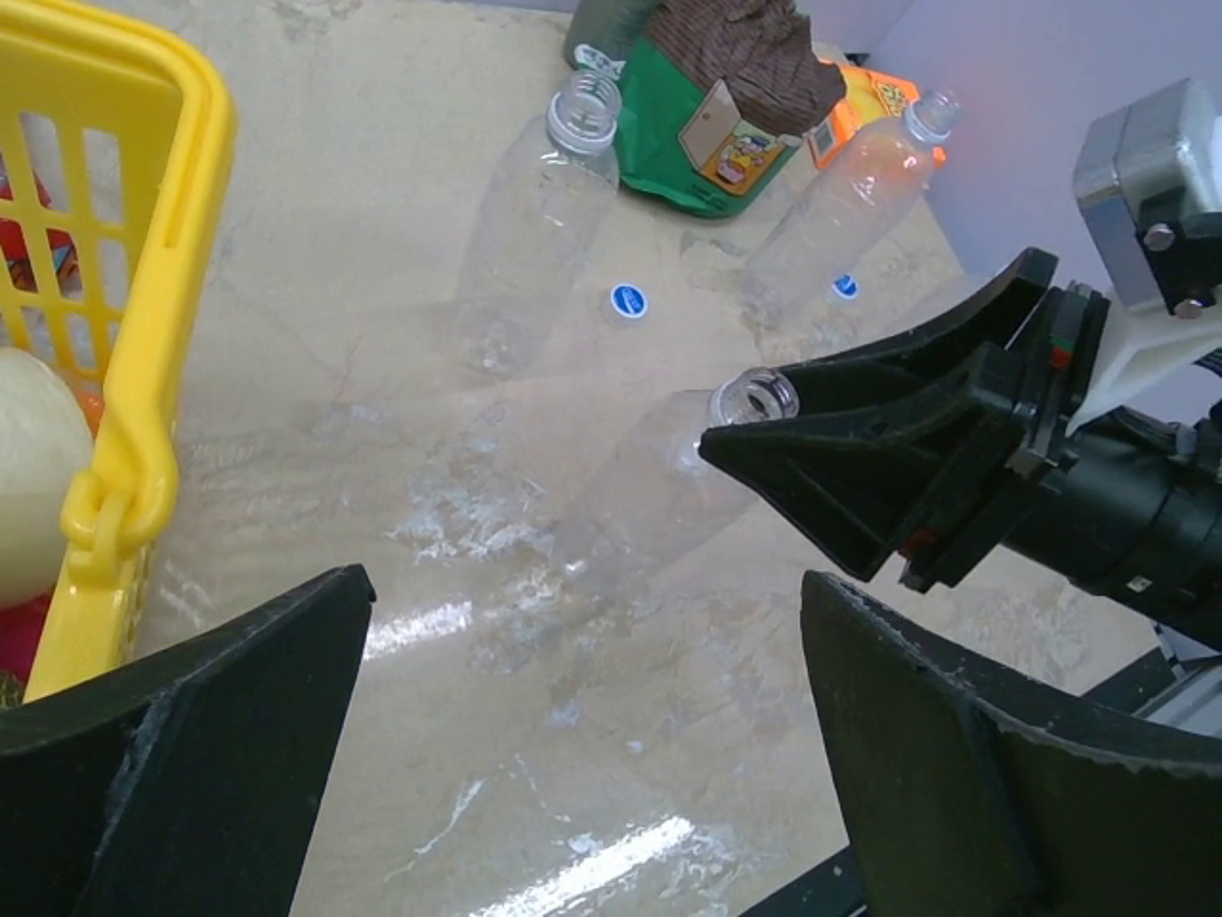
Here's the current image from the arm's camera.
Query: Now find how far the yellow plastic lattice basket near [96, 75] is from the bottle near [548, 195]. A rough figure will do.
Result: about 18 cm
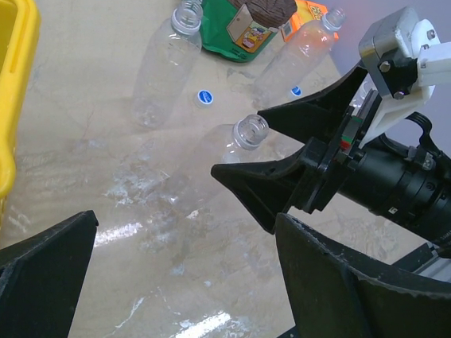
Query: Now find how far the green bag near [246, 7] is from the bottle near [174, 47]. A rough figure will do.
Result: about 24 cm
